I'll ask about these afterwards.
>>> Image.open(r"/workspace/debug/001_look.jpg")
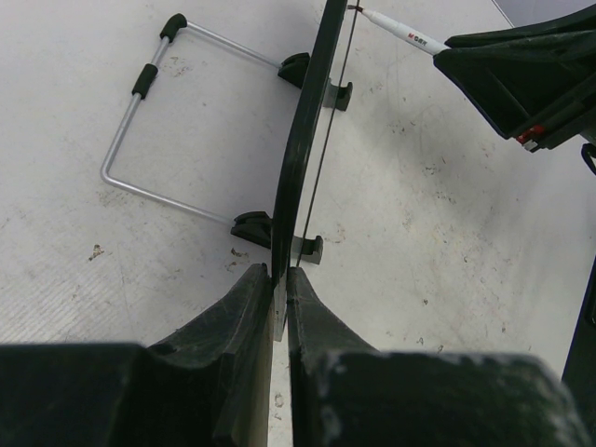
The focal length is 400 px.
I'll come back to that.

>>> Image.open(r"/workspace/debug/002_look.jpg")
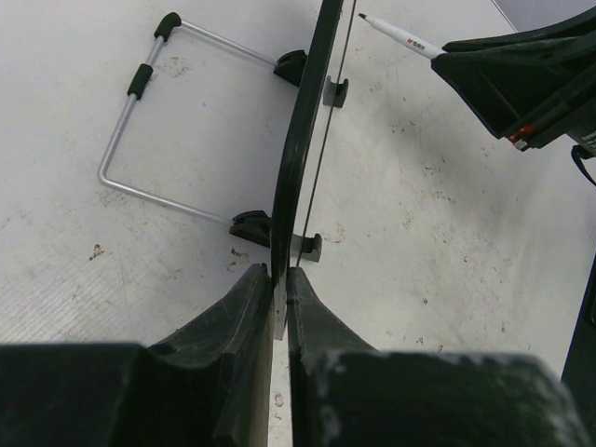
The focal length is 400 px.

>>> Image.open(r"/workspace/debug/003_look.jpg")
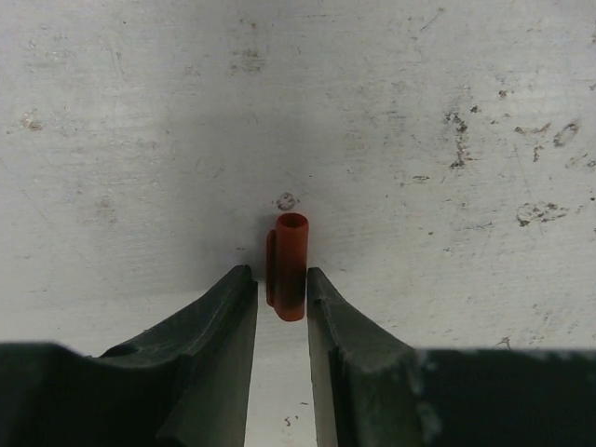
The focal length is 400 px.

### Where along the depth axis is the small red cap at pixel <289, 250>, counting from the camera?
around 136 mm

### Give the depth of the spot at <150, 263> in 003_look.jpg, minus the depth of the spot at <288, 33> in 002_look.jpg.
-249 mm

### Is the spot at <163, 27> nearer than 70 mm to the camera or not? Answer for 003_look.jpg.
no

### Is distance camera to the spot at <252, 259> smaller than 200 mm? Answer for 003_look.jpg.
yes

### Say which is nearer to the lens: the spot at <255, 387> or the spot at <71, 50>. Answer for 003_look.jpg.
the spot at <71, 50>

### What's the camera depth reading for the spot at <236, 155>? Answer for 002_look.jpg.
around 325 mm

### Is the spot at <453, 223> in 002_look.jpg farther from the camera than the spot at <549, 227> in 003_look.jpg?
yes

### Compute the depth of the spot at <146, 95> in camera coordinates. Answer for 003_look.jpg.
around 111 mm

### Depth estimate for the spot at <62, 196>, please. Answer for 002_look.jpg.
around 255 mm

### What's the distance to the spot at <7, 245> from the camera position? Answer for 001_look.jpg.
around 233 mm

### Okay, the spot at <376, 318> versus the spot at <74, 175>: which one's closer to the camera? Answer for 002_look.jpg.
the spot at <74, 175>

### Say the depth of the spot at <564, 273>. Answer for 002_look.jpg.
around 501 mm

